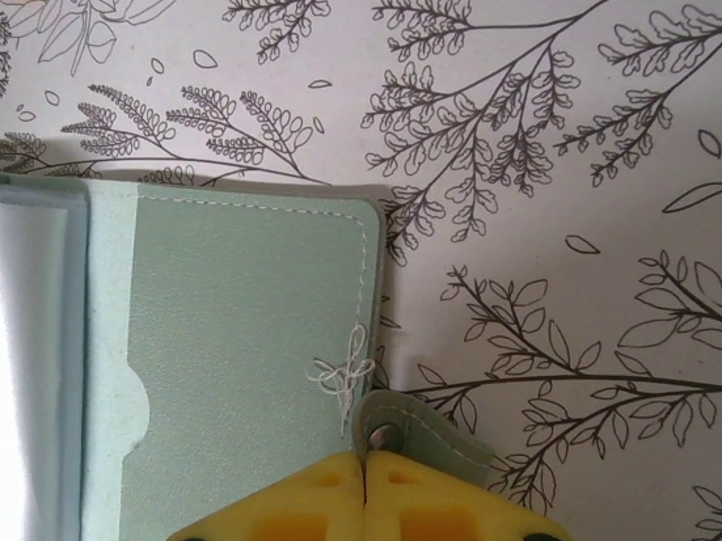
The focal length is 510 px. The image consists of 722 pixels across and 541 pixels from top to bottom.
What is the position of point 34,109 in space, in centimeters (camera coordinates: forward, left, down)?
(13.2, 8.5, -4.2)

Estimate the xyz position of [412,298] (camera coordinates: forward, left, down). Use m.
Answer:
(0.097, -0.010, 0.005)

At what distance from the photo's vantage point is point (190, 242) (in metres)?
0.109

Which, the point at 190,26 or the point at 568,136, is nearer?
the point at 568,136

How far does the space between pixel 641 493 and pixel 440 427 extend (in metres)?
0.035

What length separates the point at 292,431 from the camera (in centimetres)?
10.1

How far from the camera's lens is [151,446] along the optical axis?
114mm

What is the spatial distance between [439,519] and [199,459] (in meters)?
0.060

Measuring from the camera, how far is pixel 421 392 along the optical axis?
0.097 m

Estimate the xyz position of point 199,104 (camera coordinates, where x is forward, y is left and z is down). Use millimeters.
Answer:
(113, 36, -37)

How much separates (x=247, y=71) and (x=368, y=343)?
63 mm

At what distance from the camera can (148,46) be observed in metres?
0.118

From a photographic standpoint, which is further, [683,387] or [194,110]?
[194,110]

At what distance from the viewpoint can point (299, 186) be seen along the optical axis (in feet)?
0.345

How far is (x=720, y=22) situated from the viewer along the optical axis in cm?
7.8

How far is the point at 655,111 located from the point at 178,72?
96 millimetres

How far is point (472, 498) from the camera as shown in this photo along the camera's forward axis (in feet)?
0.236

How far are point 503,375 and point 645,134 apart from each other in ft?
0.152

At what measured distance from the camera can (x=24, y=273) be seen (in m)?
0.109

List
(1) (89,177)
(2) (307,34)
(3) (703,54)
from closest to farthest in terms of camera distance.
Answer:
1. (3) (703,54)
2. (2) (307,34)
3. (1) (89,177)

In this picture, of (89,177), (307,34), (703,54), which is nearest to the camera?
(703,54)

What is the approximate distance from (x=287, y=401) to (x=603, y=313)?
6.0 cm

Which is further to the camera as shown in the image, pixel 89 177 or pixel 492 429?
pixel 89 177
